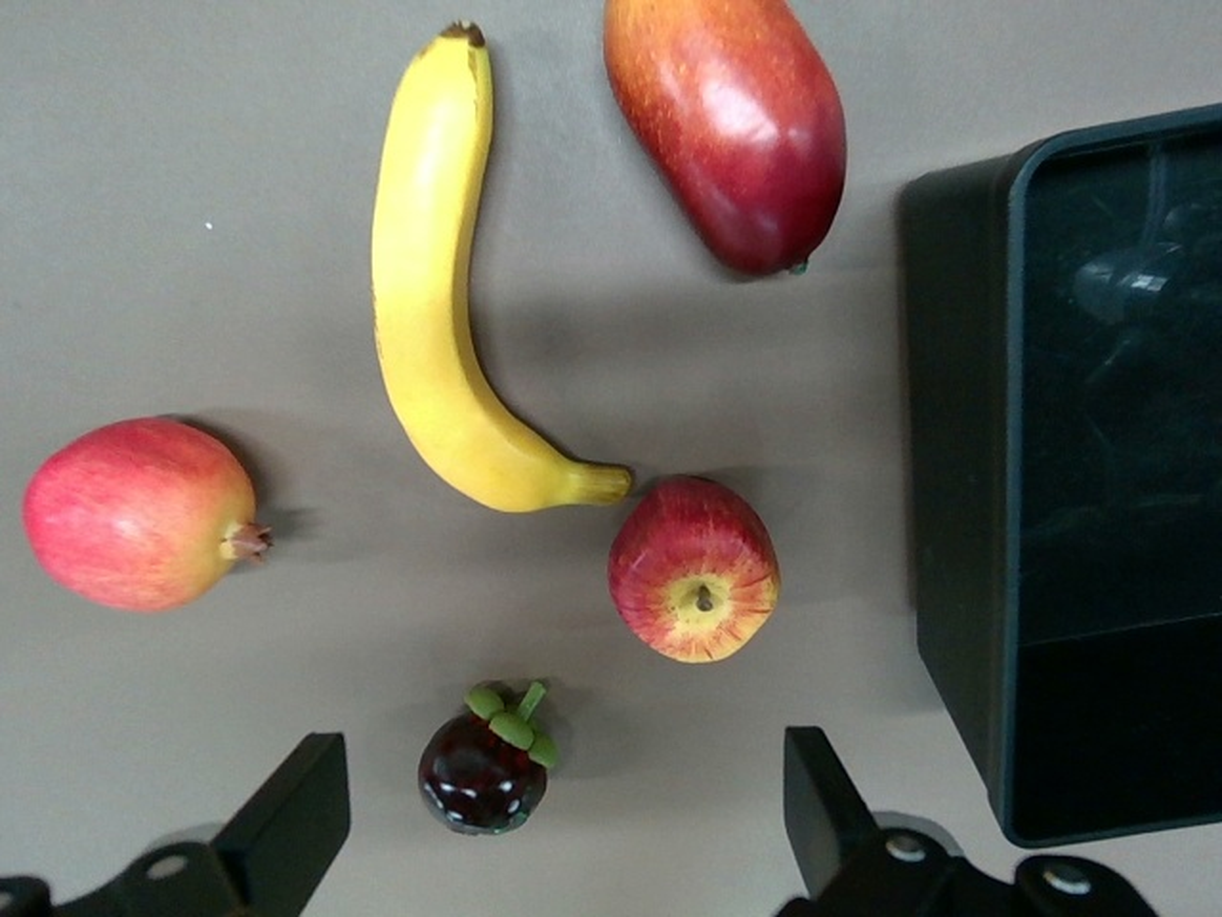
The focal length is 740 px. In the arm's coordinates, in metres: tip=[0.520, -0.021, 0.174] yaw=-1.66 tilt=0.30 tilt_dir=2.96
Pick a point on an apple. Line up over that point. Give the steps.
Apple: pixel (694, 574)
Spot straight below the gripper: (603, 461)
Error right in the image ≈ 0.036 m
Error up in the image ≈ -0.026 m
Image right, in the arm's axes = (cos(yaw), sin(yaw)) = (cos(-1.66), sin(-1.66)) = (-0.089, -0.996)
Image up, in the arm's axes = (-sin(yaw), cos(yaw)) = (0.996, -0.089)
Move = error right × image right + error up × image up = 0.036 × (-0.089, -0.996) + (-0.026) × (0.996, -0.089) = (-0.029, -0.034) m
Target = tip + move = (0.520, -0.021) + (-0.029, -0.034) = (0.491, -0.055) m
Length of the move = √((-0.029)² + (-0.034)²) = 0.045 m
Lined up before moving (within 0.02 m)? 0.045 ≥ 0.02, so no
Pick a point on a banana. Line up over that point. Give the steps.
Banana: pixel (468, 438)
Spot straight below the gripper: (603, 461)
Error right in the image ≈ -0.051 m
Error up in the image ≈ 0.021 m
Image right, in the arm's axes = (cos(yaw), sin(yaw)) = (cos(-1.66), sin(-1.66)) = (-0.089, -0.996)
Image up, in the arm's axes = (-sin(yaw), cos(yaw)) = (0.996, -0.089)
Move = error right × image right + error up × image up = -0.051 × (-0.089, -0.996) + 0.021 × (0.996, -0.089) = (0.025, 0.049) m
Target = tip + move = (0.520, -0.021) + (0.025, 0.049) = (0.545, 0.028) m
Length of the move = √(0.025² + 0.049²) = 0.055 m
Lined up before moving (within 0.02 m)? 0.055 ≥ 0.02, so no
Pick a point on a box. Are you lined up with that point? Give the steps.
Box: pixel (1062, 258)
Spot straight below the gripper: (603, 461)
Error right in the image ≈ 0.184 m
Error up in the image ≈ 0.084 m
Image right, in the arm's axes = (cos(yaw), sin(yaw)) = (cos(-1.66), sin(-1.66)) = (-0.089, -0.996)
Image up, in the arm's axes = (-sin(yaw), cos(yaw)) = (0.996, -0.089)
Move = error right × image right + error up × image up = 0.184 × (-0.089, -0.996) + 0.084 × (0.996, -0.089) = (0.067, -0.191) m
Target = tip + move = (0.520, -0.021) + (0.067, -0.191) = (0.587, -0.212) m
Length of the move = √(0.067² + (-0.191)²) = 0.202 m
Lined up (within 0.02 m)? 0.202 ≥ 0.02, so no
